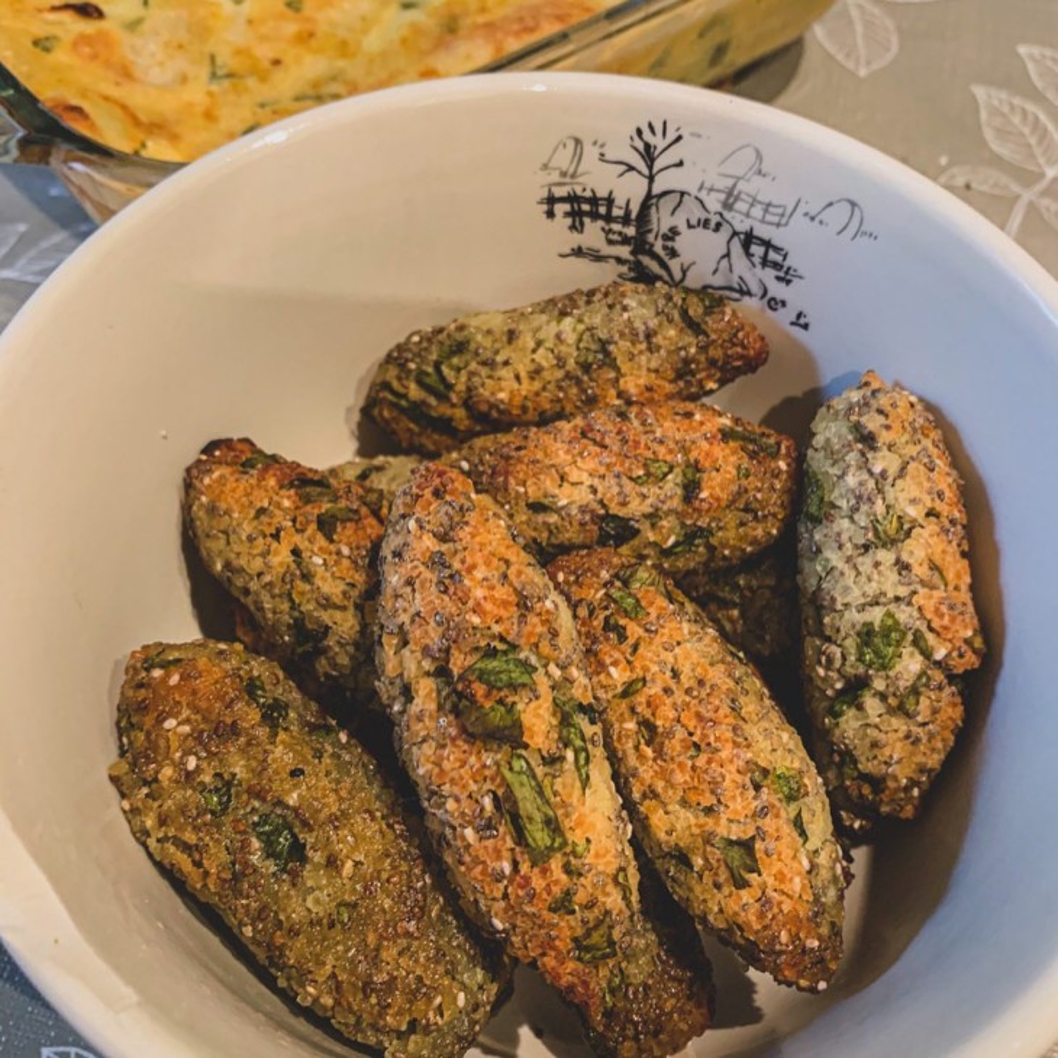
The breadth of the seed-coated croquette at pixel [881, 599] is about 0.03 m.
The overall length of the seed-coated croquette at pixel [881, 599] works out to 0.08 m.
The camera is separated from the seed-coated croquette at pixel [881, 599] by 0.28 m.
